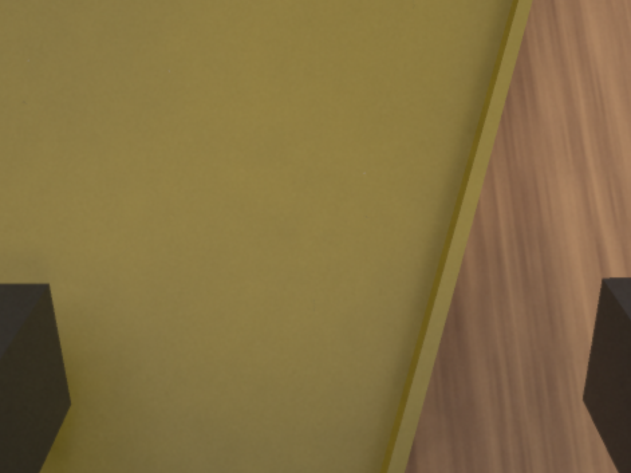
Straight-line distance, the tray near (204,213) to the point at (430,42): 62 mm.
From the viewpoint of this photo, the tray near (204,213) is 153 mm away.
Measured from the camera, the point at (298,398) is 144 mm away.
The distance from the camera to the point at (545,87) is 173 mm.
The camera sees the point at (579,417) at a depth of 151 mm.
